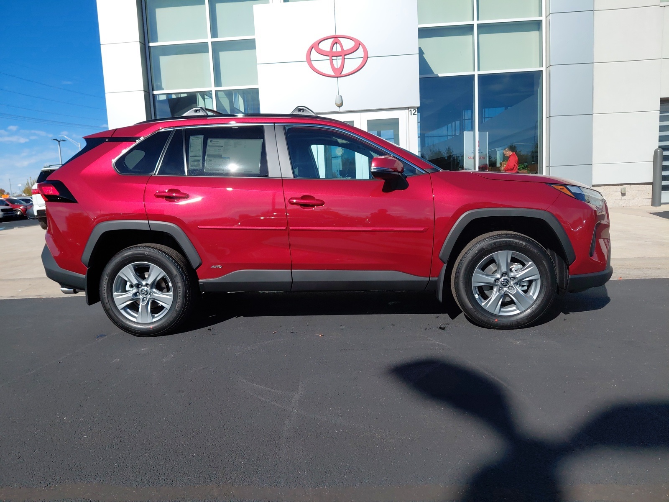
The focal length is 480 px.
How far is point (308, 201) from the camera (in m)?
3.478
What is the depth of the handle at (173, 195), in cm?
358.8
